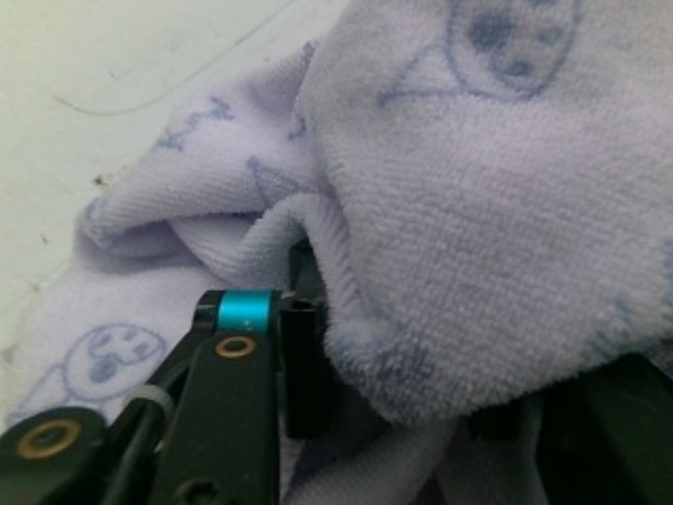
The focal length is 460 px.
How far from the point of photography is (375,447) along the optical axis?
8.8 cm

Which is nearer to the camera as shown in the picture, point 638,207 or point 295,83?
point 638,207

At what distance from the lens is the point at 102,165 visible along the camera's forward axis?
163 mm

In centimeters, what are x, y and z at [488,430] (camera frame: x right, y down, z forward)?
(2.7, 3.2, 8.1)

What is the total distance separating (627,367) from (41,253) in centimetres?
15.9

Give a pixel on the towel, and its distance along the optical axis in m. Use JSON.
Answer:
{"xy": [526, 211], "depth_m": 0.068}

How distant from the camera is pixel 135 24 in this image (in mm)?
208

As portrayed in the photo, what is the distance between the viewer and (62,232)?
14.8 cm

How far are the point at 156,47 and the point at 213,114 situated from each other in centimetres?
9.1

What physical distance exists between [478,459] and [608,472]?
0.117ft

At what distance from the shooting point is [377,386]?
7.1cm

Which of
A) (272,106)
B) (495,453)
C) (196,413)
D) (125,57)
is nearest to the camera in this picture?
(196,413)

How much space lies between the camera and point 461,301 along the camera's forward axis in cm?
6.9

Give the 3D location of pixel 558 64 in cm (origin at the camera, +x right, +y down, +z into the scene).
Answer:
(3.8, -3.2, 7.6)

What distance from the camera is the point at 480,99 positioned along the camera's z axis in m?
0.08

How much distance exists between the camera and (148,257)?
128mm

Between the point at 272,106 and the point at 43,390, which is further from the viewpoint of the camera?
the point at 272,106
